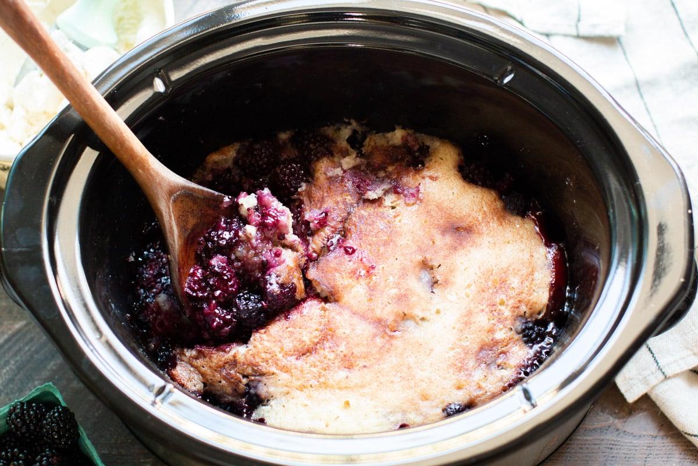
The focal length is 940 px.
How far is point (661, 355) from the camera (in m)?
0.56
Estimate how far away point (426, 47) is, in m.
0.48
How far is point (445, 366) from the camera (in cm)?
48.7
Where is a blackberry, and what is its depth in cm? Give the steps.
Position in the image: (60, 428)
Edge pixels: (58, 405), (63, 449)
Size in pixels = √((63 − 58)² + (449 − 405)²) = 44 px
Physical size ≈ 2.3 cm
Depth = focal length × physical size ÷ size in pixels = 940 × 2.3 ÷ 44 = 49.1 cm
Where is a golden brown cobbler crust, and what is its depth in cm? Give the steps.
Position in the image: (391, 301)
Edge pixels: (254, 413), (508, 212)
Size in pixels = √((508 − 254)² + (413 − 212)²) = 324 px
Physical size ≈ 17.2 cm
Depth = focal length × physical size ÷ size in pixels = 940 × 17.2 ÷ 324 = 49.9 cm
